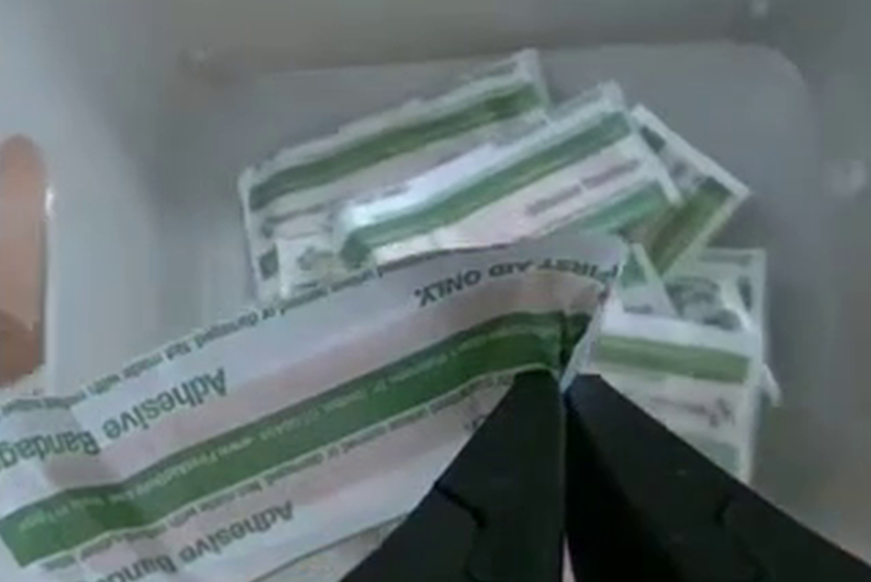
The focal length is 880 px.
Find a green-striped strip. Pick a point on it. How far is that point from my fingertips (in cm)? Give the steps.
Where the fingertips would meet: pixel (568, 404), depth ~ 10.9 cm
Green-striped strip: pixel (514, 99), depth ~ 22.5 cm
Forward = object depth - fingertip depth = 22.5 - 10.9 = 11.6 cm
Right of the fingertips ~ -0.3 cm
Down from the fingertips ~ -5.8 cm
Distance = sqrt(forward**2 + right**2 + down**2) = sqrt(11.6**2 + (-0.3)**2 + (-5.8)**2) = 13.0 cm
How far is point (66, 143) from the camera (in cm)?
19.2
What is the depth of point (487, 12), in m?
0.211
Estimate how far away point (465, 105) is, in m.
0.226
